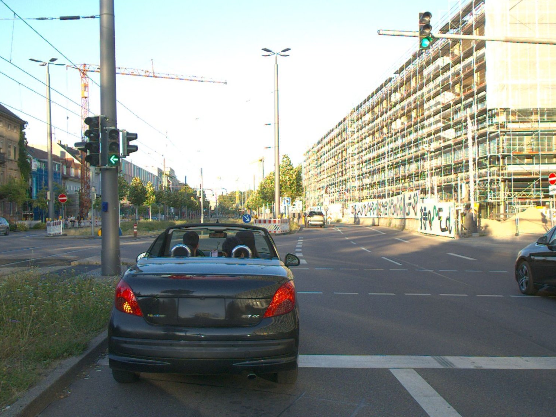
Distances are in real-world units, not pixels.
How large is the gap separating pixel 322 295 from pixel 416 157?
7127 centimetres

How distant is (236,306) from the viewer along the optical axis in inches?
192

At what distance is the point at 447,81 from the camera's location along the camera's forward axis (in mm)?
70000

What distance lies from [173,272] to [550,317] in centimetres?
671

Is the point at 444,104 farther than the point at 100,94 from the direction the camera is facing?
Yes

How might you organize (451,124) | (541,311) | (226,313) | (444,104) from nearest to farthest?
(226,313)
(541,311)
(451,124)
(444,104)

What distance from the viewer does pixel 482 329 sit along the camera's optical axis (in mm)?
8128

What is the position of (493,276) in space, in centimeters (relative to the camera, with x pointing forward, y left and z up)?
(1539, -547, -164)

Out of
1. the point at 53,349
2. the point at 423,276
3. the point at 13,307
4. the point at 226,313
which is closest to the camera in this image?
the point at 226,313

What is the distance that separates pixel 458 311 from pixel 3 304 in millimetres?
6676

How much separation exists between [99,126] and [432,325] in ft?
28.2

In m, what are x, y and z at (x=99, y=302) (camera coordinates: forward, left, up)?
(7.69, 2.30, -1.16)

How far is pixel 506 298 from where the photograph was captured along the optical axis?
11336 millimetres

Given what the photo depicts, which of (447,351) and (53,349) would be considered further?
(447,351)

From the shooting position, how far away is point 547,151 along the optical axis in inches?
2135

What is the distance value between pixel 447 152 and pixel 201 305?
222 ft

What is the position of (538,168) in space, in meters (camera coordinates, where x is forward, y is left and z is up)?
(56.02, -24.05, 3.50)

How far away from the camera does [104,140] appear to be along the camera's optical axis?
542 inches

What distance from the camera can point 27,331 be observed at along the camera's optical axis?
679 cm

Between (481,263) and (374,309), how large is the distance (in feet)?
34.5

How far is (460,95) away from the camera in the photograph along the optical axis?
2567 inches

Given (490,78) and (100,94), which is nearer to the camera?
(100,94)

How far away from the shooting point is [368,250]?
2498 centimetres
